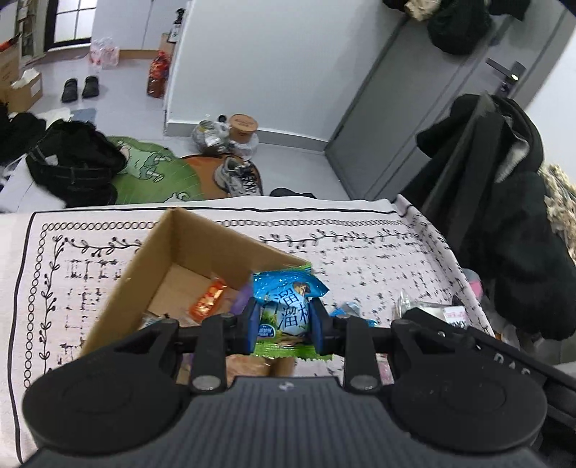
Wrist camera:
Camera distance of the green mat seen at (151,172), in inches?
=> Roughly 37.2 in
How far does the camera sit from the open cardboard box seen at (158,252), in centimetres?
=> Roughly 24.0 cm
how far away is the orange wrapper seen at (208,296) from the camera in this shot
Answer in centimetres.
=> Roughly 26.5 cm
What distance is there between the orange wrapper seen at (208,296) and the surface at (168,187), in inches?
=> Roughly 31.5 in
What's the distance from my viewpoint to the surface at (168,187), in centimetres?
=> Roughly 93.1 cm
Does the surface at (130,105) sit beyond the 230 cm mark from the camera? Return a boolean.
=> False
